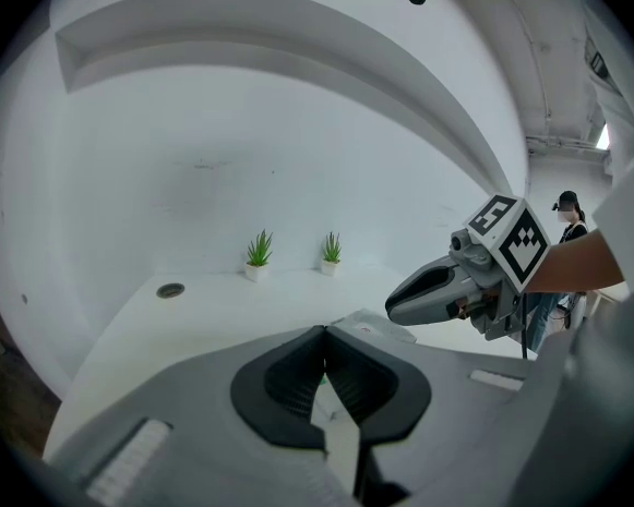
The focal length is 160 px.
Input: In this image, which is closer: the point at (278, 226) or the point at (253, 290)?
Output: point at (253, 290)
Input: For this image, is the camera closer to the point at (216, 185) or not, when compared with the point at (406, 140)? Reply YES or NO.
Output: YES.
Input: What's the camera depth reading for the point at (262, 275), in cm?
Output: 42.6
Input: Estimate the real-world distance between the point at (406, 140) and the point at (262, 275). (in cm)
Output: 72.4
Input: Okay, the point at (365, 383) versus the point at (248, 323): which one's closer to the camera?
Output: point at (365, 383)
